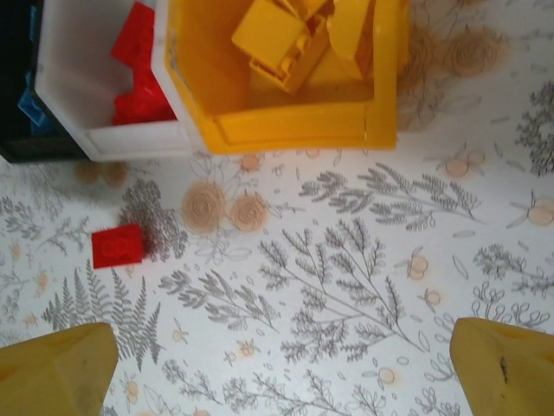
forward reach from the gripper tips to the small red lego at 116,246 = 17 cm
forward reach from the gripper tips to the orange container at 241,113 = 14 cm
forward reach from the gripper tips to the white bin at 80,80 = 21 cm
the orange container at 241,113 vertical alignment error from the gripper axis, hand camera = up: 4 cm
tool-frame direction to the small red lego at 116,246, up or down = down
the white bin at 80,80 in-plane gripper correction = left: 15 cm, up: 5 cm
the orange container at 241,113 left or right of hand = left
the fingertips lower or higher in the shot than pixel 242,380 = higher
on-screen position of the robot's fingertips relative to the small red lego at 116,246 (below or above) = below
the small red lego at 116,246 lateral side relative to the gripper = left
